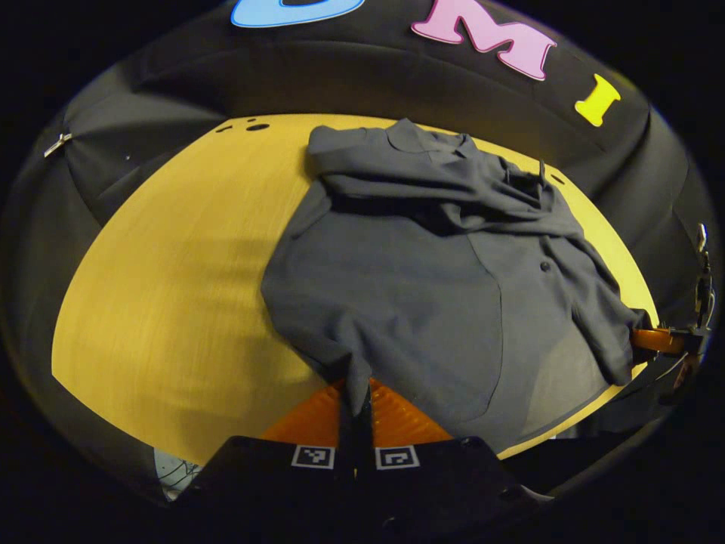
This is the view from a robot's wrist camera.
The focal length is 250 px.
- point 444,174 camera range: 212 millimeters
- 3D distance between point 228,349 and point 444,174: 259 millimeters
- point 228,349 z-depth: 152 millimeters
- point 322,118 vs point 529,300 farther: point 322,118
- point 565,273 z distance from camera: 223 millimeters
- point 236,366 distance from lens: 145 millimeters
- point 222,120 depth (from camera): 477 millimeters
